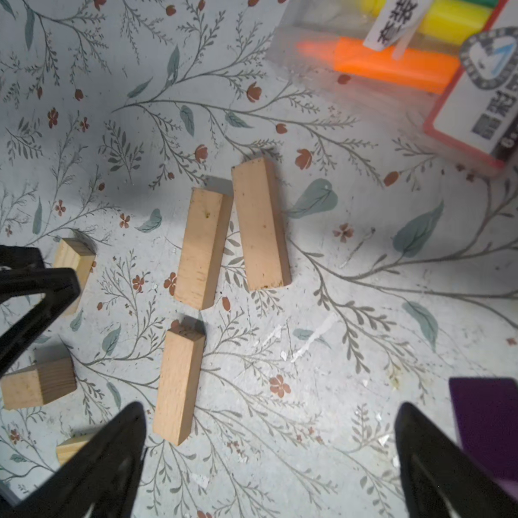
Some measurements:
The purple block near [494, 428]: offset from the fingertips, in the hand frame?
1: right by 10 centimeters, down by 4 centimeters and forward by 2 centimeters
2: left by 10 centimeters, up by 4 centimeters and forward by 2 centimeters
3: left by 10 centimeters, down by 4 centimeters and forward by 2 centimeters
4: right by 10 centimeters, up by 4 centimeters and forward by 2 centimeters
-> 1
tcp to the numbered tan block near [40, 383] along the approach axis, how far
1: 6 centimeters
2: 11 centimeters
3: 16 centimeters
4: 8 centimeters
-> 2
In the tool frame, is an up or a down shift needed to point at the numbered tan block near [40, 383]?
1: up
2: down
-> 2
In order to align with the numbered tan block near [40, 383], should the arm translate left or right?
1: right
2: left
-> 2
